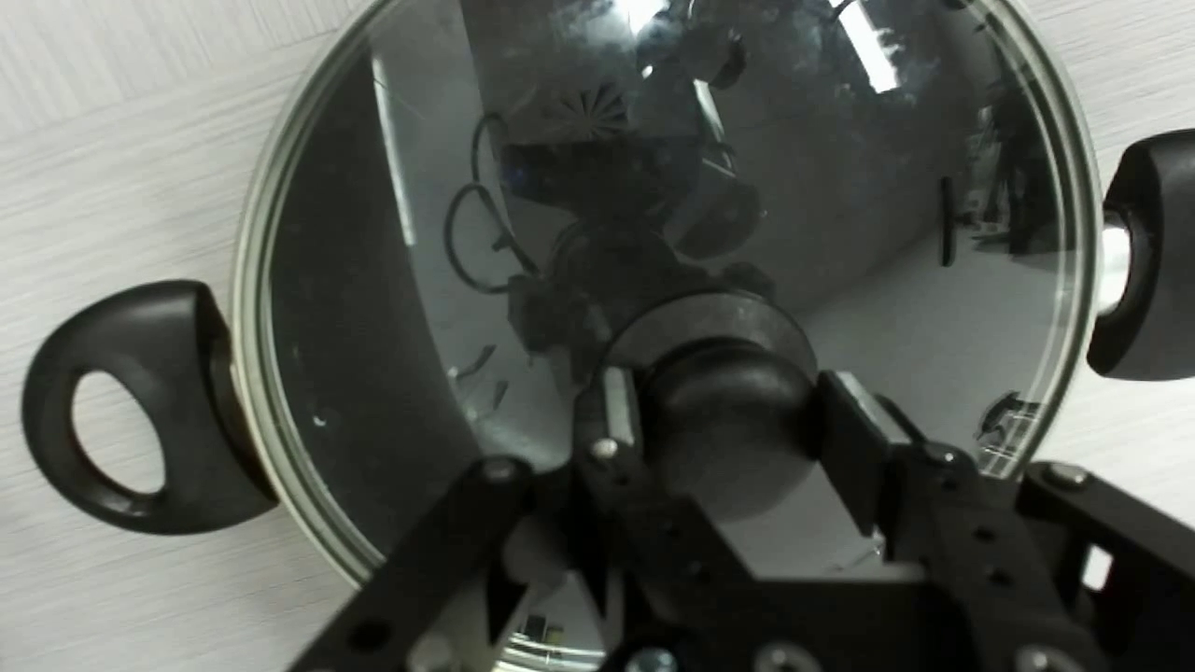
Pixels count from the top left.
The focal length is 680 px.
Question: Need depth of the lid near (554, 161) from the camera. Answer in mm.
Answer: The lid near (554, 161) sits about 195 mm away.

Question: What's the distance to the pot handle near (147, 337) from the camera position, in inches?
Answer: It's about 7.5 in away.

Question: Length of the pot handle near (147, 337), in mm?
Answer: Best guess, 75 mm.

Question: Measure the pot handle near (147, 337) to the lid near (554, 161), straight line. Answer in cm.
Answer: 12.3 cm

